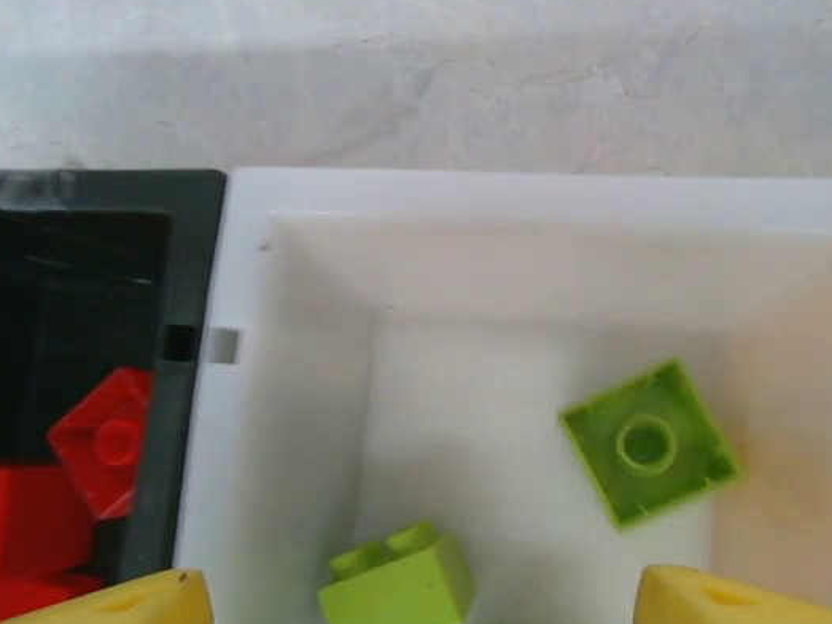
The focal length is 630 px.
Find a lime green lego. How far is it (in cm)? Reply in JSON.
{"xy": [403, 589], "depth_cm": 14.8}
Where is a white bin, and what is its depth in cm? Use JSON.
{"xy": [406, 322], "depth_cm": 18.6}
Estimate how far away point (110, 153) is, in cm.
22.1
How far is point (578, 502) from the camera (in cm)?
17.2
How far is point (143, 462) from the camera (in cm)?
11.7
